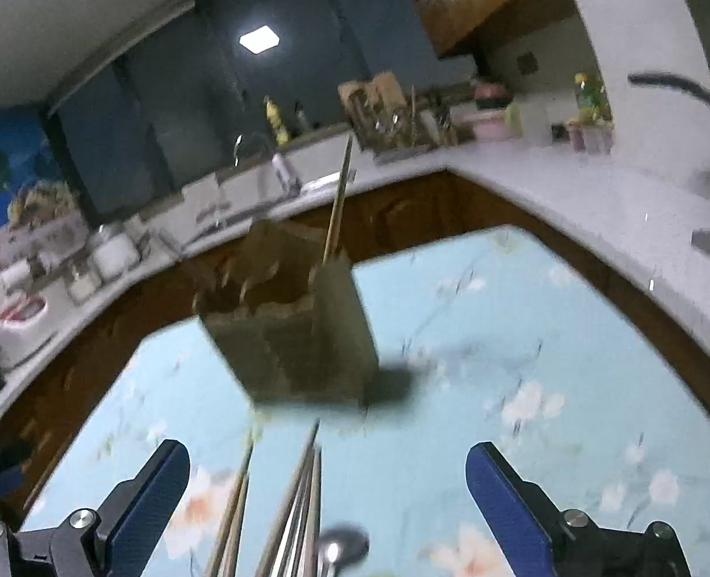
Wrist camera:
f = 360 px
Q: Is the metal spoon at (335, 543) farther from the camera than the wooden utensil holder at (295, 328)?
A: no
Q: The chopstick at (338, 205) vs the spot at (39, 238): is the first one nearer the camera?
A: yes
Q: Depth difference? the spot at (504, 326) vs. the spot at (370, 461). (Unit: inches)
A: 3.8 inches
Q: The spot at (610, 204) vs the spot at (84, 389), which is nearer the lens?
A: the spot at (610, 204)
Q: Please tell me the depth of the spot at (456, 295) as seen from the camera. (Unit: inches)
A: 17.6 inches
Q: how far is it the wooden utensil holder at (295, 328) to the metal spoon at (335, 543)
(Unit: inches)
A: 6.8 inches
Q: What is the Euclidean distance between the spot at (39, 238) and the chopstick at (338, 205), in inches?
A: 87.1 inches
